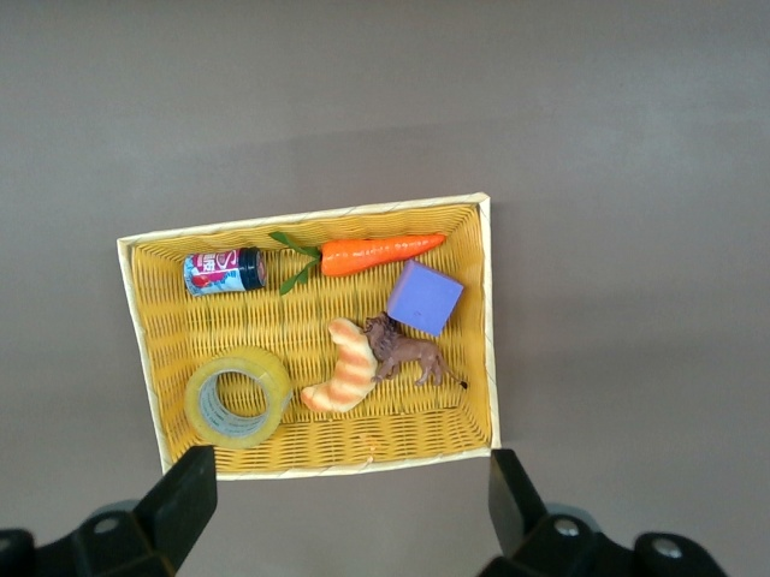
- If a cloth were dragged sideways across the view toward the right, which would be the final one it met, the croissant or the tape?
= the croissant
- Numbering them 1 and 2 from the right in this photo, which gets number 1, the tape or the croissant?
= the croissant
